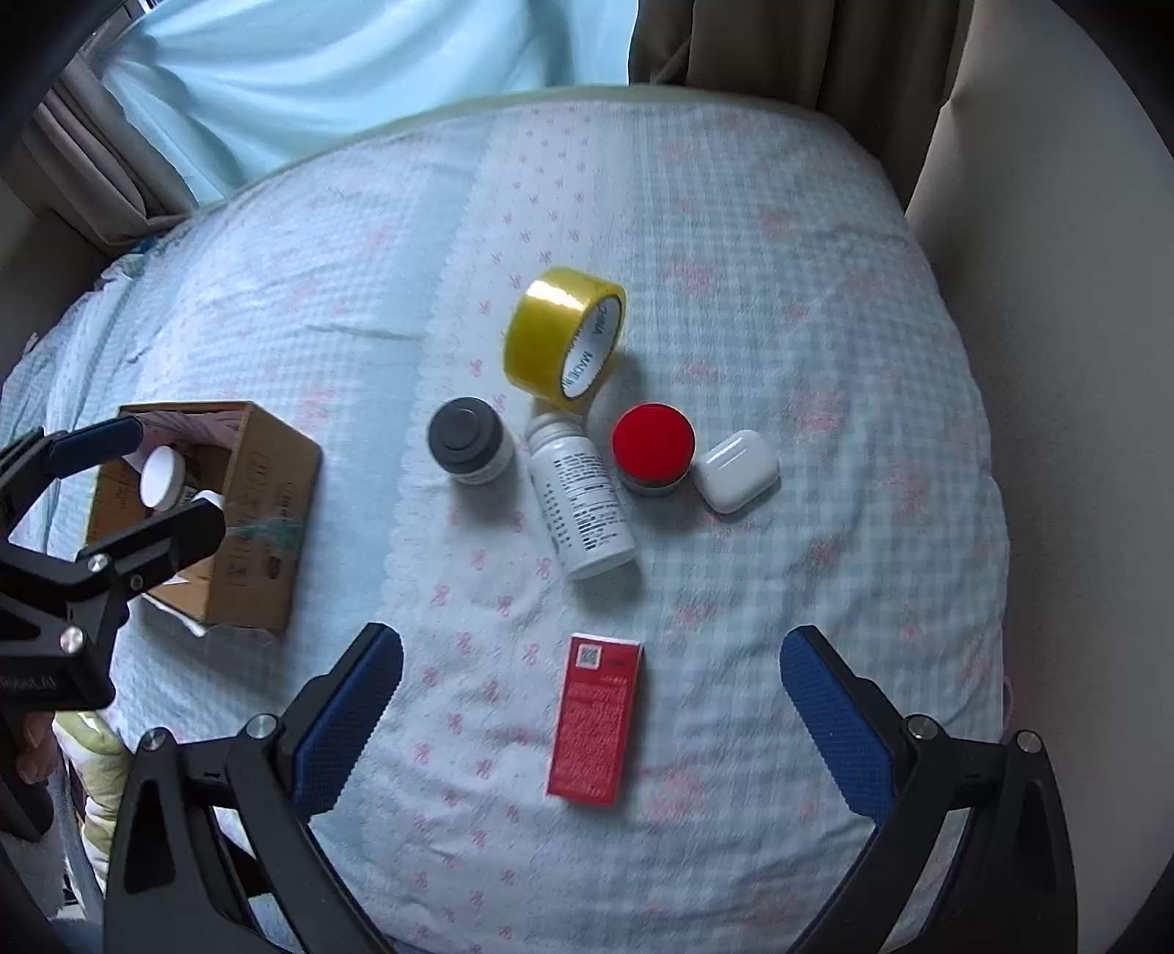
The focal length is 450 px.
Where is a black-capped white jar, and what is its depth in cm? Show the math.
Position in the image: (470, 442)
Opposite edges: (438, 409), (502, 472)
Size in pixels = sqrt((502 - 438)**2 + (472 - 409)**2) = 90 px
True size ~ 6.2 cm
Depth = focal length * true size / size in pixels = 450 * 6.2 / 90 = 31.0 cm
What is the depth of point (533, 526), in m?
0.311
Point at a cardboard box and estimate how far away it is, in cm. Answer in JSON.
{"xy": [601, 664], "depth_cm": 24.5}
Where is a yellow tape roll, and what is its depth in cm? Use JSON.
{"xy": [569, 319], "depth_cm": 25.0}
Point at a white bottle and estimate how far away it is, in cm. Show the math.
Position in the image: (572, 481)
Opposite edges: (541, 505), (611, 478)
Size in pixels = sqrt((611 - 541)**2 + (505 - 478)**2) = 75 px
True size ~ 4.6 cm
Depth = focal length * true size / size in pixels = 450 * 4.6 / 75 = 27.6 cm
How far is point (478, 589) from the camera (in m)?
0.304
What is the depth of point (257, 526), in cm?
27.3
